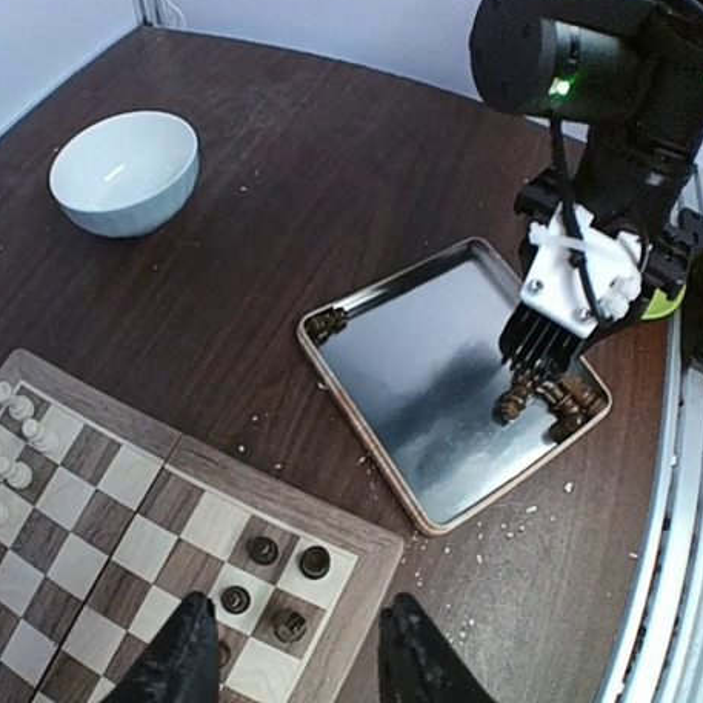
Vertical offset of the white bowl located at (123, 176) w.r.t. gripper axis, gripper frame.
A correction of 5.2 cm up.
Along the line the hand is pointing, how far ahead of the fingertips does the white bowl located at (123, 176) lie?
About 36.9 cm, forward only.
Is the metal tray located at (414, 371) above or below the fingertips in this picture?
The metal tray located at (414, 371) appears above the fingertips in the picture.
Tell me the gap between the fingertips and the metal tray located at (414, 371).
Close to 26.5 cm.
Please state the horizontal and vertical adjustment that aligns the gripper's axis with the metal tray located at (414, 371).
It's 7.7 cm right and 6.8 cm down in the gripper's frame.
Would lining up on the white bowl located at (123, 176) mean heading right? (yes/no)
No
